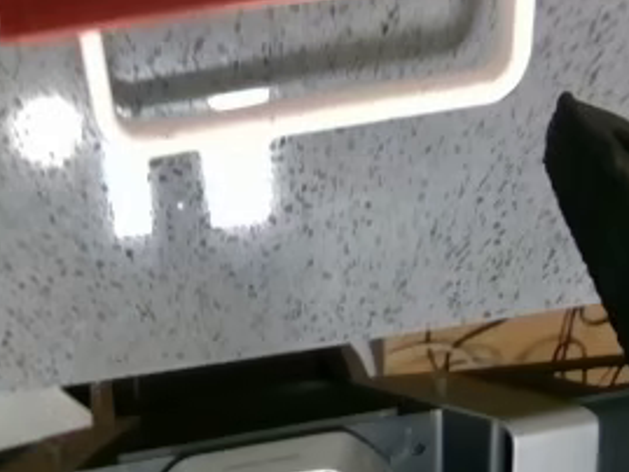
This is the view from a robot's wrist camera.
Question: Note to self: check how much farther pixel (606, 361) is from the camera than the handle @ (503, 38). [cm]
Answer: 22.3

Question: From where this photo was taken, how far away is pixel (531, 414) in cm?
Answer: 44.3

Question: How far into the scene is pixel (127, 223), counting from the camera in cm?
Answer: 28.5

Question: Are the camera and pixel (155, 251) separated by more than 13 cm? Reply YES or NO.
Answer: YES.

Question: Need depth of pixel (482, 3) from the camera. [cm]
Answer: 28.7

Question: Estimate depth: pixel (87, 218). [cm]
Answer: 27.9

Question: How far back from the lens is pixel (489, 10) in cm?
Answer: 29.0

